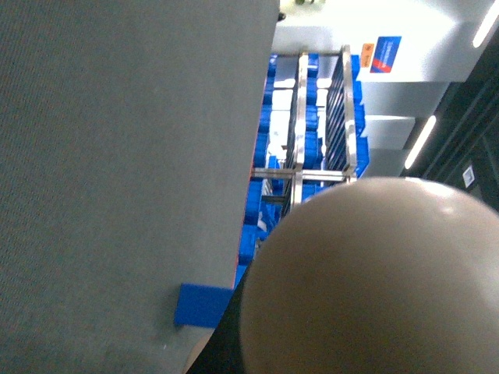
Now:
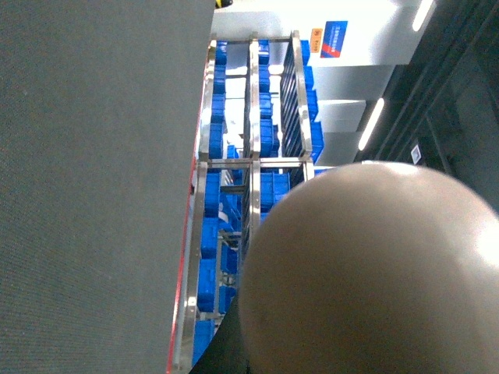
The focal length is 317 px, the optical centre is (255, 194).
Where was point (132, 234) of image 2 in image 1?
[206, 225]
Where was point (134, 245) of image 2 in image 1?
[206, 234]
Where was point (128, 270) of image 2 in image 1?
[200, 257]
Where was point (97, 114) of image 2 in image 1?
[194, 113]
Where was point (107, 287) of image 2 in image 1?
[187, 268]
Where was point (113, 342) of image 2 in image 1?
hidden
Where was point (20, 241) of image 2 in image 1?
[141, 214]
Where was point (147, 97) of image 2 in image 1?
[225, 102]
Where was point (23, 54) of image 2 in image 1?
[157, 60]
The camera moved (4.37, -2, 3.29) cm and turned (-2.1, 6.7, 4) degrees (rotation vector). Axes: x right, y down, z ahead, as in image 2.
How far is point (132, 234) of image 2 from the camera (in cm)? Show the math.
Same point in image 1: (206, 225)
Lens distortion: small
Corrected for the turn = (206, 225) rotated by (2.1, -6.7, -4) degrees = (169, 219)
Disparity in x = 169 - 132 = 37 px
Pixels from centre = 169 - 255 = -86 px
Depth = (focal length * move right - pixels from centre * move ahead) / disparity = (317 * 4.37 - (-86) * 3.29) / 37 = (1385.29 - (-282.94)) / 37 = 1668.23 / 37 = 45.1 cm
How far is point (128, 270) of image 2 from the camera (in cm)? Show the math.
Same point in image 1: (200, 257)
Lens distortion: small
Corrected for the turn = (200, 257) rotated by (2.1, -6.7, -4) degrees = (166, 252)
Disparity in x = 166 - 128 = 38 px
Pixels from centre = 166 - 255 = -89 px
Depth = (focal length * move right - pixels from centre * move ahead) / disparity = (317 * 4.37 - (-89) * 3.29) / 38 = (1385.29 - (-292.81)) / 38 = 1678.1 / 38 = 44.2 cm
